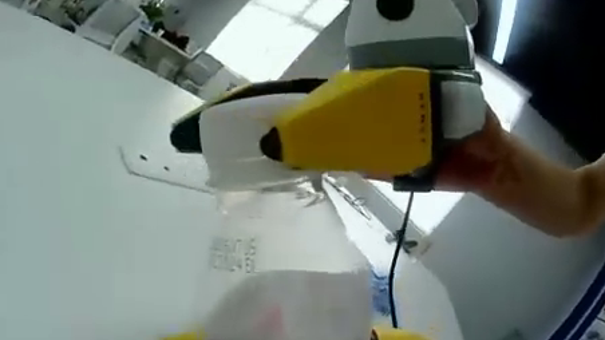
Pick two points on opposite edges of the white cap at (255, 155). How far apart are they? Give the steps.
Real span ≈ 2.2 cm
Opposite edges: (250, 98), (259, 186)
Span in the image = sqrt((259 - 250)^2 + (186 - 98)^2) = 88 px
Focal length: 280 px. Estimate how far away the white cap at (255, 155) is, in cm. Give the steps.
Distance from the camera = focal length * real span / span in the image = 280 * 2.2 / 88 = 7.0 cm
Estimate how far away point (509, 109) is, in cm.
195.4
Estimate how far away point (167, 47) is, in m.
2.725
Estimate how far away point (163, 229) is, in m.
0.229
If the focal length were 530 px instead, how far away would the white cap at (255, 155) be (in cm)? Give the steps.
Distance from the camera = focal length * real span / span in the image = 530 * 2.2 / 88 = 13.2 cm
